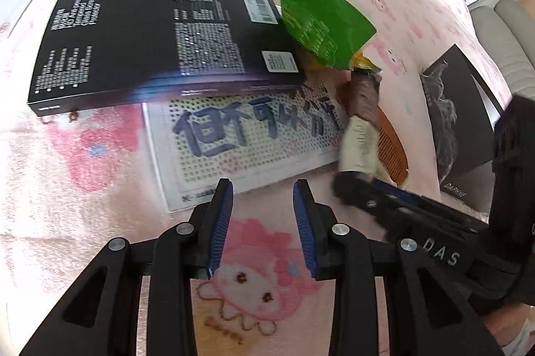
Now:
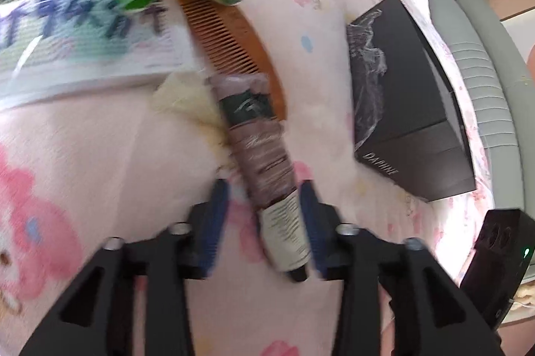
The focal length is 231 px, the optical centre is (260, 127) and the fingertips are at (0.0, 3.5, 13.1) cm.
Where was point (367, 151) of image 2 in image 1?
[447, 182]
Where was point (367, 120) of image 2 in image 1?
[446, 159]
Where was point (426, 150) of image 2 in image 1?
[486, 176]
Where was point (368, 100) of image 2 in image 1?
[446, 143]
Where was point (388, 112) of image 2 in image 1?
[460, 153]
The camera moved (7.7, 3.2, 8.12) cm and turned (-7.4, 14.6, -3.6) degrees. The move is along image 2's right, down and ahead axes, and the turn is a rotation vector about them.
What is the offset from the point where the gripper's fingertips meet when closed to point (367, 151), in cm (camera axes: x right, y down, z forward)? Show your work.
Same point in image 1: (447, 182)
Lens distortion: too large to triangulate
Estimated depth ≈ 22.2 cm
Right of the camera ≈ 11.2 cm
Down from the camera ≈ 2.5 cm
From the fingertips = (right, down, depth) - fingertips = (11.2, 2.5, 22.2) - (0.0, 3.5, 13.1) = (11.2, -1.0, 9.1) cm
Between the fingers? no
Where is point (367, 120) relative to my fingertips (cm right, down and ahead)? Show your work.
Same point in image 1: (446, 159)
Lens distortion: too large to triangulate
Estimated depth ≈ 23.0 cm
Right of the camera ≈ 11.4 cm
Down from the camera ≈ -0.7 cm
From the fingertips = (right, down, depth) - fingertips = (11.4, -0.7, 23.0) - (0.0, 3.5, 13.1) = (11.4, -4.2, 9.9) cm
Between the fingers? no
